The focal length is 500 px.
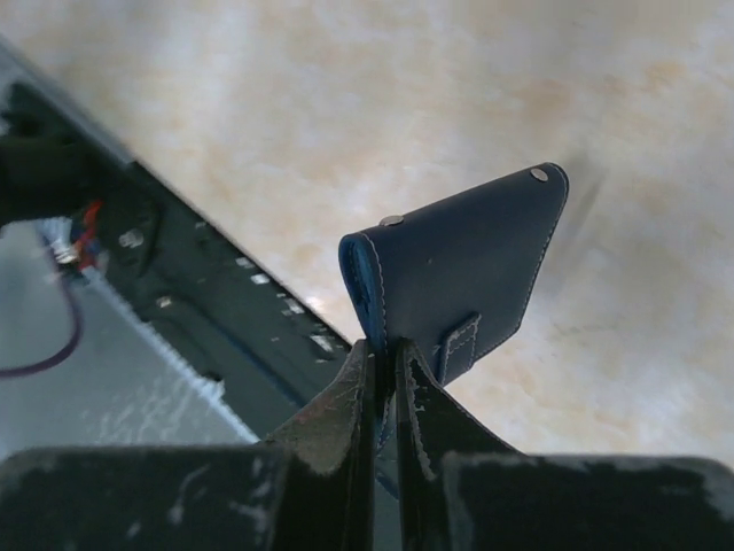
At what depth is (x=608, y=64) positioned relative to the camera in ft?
0.669

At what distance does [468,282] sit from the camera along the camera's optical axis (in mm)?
156

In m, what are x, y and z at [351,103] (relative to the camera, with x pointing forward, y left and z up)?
(0.276, 0.008, 0.095)

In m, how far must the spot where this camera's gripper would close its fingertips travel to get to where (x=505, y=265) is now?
0.051

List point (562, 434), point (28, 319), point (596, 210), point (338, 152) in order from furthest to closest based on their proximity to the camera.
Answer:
1. point (28, 319)
2. point (338, 152)
3. point (562, 434)
4. point (596, 210)

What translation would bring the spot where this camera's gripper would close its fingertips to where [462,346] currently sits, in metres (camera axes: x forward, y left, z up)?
(0.020, -0.026, -0.003)

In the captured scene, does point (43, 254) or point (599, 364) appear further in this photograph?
point (43, 254)

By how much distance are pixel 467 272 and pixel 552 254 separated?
102mm

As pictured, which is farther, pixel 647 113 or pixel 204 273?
pixel 204 273

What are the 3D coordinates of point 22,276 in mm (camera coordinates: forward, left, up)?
(518, 344, -1)

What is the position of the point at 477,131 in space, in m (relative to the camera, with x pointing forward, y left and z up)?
(0.241, -0.055, 0.071)

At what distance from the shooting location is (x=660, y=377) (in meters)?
0.221

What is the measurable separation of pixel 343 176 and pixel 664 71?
168mm

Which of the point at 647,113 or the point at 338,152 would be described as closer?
the point at 647,113

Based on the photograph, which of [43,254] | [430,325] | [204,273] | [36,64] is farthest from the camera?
[43,254]

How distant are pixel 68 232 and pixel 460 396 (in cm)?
37.3

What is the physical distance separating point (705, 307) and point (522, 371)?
3.62 inches

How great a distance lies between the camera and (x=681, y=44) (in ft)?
0.617

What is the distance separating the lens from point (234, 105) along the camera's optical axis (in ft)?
1.057

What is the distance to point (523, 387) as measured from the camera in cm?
25.9

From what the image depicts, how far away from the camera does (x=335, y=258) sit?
308mm

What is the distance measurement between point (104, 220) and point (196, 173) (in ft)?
0.367

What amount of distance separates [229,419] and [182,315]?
88 millimetres

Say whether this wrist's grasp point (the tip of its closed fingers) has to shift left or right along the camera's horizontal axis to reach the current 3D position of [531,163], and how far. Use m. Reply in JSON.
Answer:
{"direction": "right", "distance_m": 0.071}

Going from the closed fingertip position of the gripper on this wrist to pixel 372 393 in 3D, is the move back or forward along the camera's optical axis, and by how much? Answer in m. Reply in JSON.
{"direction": "back", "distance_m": 0.047}

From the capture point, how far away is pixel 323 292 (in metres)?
0.319

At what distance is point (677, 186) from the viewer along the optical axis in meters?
0.200
